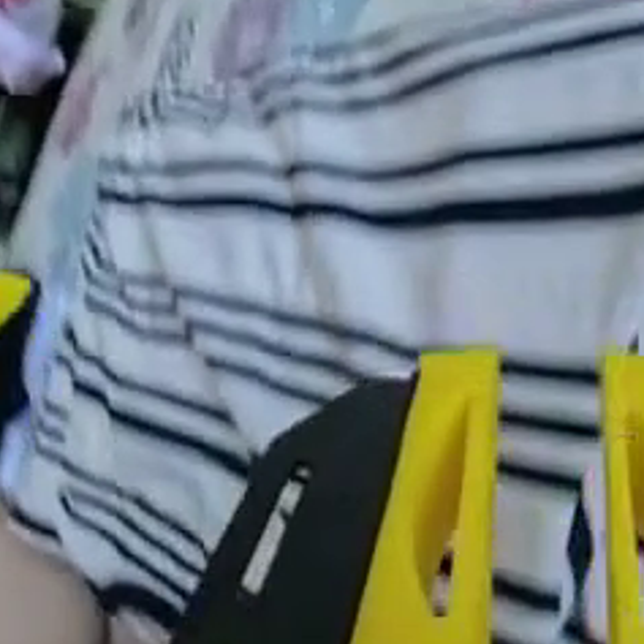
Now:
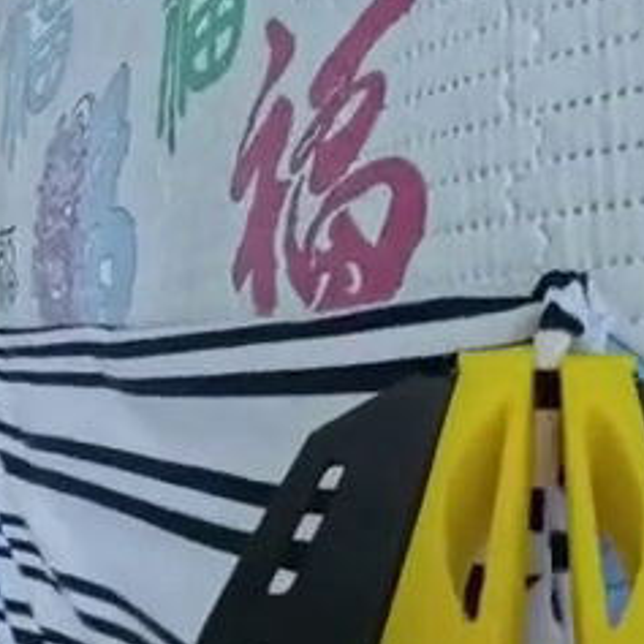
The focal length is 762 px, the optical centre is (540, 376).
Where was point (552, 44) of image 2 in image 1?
out of view
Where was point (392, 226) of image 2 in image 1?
out of view
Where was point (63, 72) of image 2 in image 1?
out of view
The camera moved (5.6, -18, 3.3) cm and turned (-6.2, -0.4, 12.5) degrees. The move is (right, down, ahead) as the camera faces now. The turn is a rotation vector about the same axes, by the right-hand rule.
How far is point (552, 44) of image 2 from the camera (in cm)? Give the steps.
Match in image 1: out of view, so can't triangulate
Estimated depth ≈ 18.6 cm
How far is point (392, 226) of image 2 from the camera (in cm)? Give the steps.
Match in image 1: out of view, so can't triangulate
Estimated depth ≈ 22.0 cm
